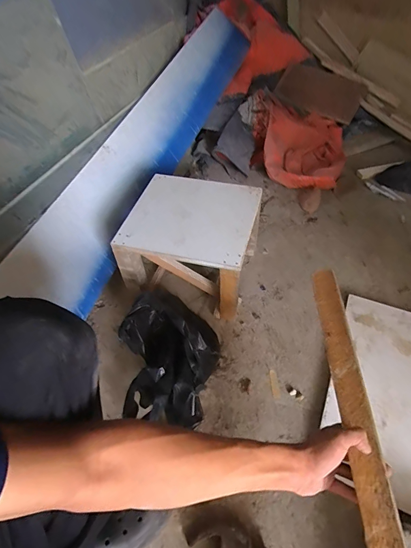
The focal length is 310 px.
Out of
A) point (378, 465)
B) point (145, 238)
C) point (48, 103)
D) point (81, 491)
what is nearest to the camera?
point (81, 491)

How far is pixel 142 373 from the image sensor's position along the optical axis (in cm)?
63.5

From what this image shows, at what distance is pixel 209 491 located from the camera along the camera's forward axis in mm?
342

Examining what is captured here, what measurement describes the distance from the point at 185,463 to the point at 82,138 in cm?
87.9

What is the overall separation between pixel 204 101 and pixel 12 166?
0.825 meters

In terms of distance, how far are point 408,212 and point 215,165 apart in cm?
70.2

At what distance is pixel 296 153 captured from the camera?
3.867ft

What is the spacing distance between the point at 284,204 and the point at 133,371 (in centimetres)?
74.0

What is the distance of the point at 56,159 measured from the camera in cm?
81.3

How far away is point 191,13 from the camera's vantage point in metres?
1.382

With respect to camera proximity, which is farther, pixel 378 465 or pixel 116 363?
pixel 116 363

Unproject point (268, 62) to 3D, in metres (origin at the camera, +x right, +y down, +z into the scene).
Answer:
(0.275, -0.922, 1.357)

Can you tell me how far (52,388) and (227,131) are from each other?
1166mm

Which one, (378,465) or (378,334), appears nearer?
(378,465)

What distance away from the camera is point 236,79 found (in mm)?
1314

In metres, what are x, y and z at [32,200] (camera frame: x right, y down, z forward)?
(-0.415, -0.177, 0.746)

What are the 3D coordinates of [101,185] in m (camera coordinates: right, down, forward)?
(-0.303, -0.258, 0.909)

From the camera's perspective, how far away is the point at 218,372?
70.7 centimetres

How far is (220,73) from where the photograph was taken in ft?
4.274

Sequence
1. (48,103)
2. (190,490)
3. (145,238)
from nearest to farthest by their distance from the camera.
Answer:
(190,490) → (145,238) → (48,103)

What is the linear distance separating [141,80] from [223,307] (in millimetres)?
974

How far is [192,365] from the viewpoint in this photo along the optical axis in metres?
0.628
